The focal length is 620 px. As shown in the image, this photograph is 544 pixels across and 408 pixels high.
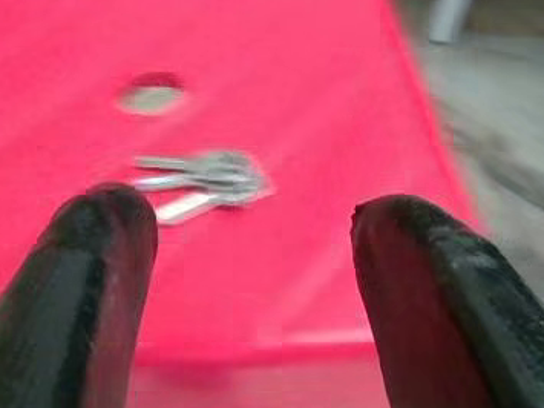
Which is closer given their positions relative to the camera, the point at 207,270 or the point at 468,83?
the point at 207,270

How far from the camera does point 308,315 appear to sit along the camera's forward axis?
21.9 cm

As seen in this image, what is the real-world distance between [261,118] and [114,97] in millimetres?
69

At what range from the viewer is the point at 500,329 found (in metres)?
0.063

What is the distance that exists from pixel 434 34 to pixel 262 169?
2.863 feet

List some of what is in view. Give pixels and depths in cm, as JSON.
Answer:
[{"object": "keys", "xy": [199, 181], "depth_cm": 25.2}]

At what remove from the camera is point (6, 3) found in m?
0.329

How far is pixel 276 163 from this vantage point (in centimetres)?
26.3

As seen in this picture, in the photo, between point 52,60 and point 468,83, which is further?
point 468,83

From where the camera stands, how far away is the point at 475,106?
968 mm

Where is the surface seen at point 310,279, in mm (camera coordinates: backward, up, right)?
(-228, -28, 13)

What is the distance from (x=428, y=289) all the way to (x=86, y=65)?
0.262 m

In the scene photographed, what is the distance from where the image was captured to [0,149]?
0.262m

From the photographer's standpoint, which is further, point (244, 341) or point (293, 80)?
point (293, 80)

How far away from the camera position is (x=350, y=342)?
0.711ft

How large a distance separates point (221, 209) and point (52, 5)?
0.170 metres

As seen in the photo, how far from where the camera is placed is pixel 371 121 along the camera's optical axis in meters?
0.284

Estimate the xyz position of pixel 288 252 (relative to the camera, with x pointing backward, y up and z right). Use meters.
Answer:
(-0.235, -0.018, 0.006)
